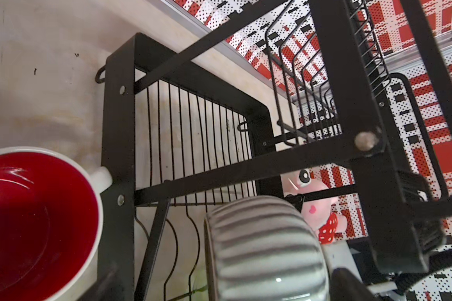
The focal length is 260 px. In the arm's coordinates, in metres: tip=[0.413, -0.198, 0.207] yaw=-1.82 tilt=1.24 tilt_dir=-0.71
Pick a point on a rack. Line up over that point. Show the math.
Rack: at (118, 137)
Where the gripper would land: (25, 294)
Offset right in the picture ~ 0.015 m
Offset up in the picture ~ 0.113 m
Picture right, in the arm's axes = (cos(yaw), sin(yaw)) = (cos(-1.82), sin(-1.82)) = (-0.247, -0.969)
Picture up, in the arm's axes = (-sin(yaw), cos(yaw)) = (0.969, -0.247)
Move = offset right * picture right + offset up * picture up = 0.015 * (-0.247, -0.969) + 0.113 * (0.969, -0.247) = (0.106, -0.042) m
Target = tip + move = (0.413, -0.198) + (0.106, -0.042) = (0.519, -0.240) m
Length of the move = sqrt(0.106**2 + (-0.042)**2) = 0.114 m
Lined up before the move (within 0.02 m)? 0.114 >= 0.02, so no
